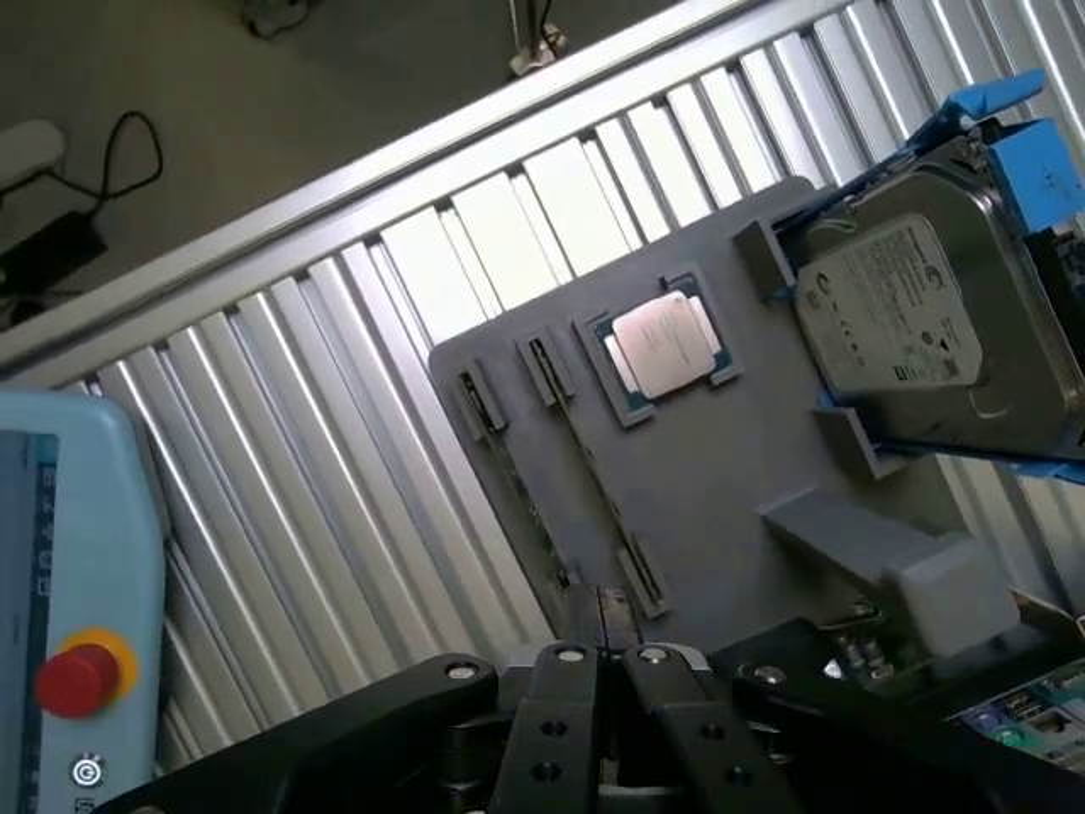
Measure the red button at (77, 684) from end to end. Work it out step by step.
Physical size ≈ 3.1 cm
Edge pixels: (77, 645), (77, 718)
Size in pixels = 718 - 645 = 73 px
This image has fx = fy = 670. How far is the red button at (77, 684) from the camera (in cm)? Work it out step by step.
Depth = focal length × physical size / size in pixels = 670 × 3.1 / 73 = 28.5 cm
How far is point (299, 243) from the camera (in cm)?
33.3
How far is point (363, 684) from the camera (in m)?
0.339
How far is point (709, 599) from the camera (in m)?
0.330
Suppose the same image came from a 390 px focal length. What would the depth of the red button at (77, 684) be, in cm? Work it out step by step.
Depth = focal length × physical size / size in pixels = 390 × 3.1 / 73 = 16.6 cm
